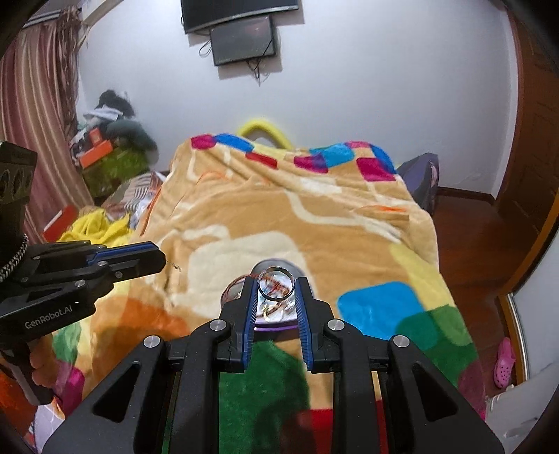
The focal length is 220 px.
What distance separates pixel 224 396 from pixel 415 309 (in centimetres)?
22.8

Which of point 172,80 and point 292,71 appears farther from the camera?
point 172,80

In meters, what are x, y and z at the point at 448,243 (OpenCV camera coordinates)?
(1.048, 0.076, 0.974)

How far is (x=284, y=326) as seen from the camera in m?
0.189

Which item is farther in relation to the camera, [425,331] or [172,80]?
[172,80]

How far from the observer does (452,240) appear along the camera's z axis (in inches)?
38.66

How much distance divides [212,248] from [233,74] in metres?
1.277

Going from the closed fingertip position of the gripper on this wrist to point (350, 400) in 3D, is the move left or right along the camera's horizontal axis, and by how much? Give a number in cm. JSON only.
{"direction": "right", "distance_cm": 2.1}

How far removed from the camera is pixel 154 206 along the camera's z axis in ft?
1.942

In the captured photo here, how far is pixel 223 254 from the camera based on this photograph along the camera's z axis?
31.6cm

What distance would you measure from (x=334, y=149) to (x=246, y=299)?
2.265 ft

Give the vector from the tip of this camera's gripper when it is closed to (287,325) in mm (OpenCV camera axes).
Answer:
(13, 53, 60)

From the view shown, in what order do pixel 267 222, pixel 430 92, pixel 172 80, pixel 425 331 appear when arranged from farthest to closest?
pixel 172 80
pixel 430 92
pixel 267 222
pixel 425 331

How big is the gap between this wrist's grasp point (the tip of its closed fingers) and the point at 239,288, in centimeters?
11.0

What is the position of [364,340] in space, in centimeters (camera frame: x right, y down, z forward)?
(3.4, 4.0, 6.7)

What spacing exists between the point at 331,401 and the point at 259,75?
4.762 ft

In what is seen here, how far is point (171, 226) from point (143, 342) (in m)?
0.355

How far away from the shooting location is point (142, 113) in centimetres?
131.5

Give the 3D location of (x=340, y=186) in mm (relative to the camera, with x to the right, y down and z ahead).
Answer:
(192, -125, 585)

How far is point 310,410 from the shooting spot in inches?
5.42

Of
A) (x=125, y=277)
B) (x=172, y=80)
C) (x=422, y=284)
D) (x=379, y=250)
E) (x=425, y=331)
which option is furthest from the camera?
(x=172, y=80)

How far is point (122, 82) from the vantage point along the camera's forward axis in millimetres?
1124

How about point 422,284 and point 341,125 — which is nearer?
point 422,284

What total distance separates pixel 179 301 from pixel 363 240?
0.895 ft

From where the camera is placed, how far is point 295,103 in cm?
116.4

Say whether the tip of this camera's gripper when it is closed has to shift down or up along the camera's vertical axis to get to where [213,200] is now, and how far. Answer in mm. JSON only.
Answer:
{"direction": "up", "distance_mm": 94}

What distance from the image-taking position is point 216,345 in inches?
2.69
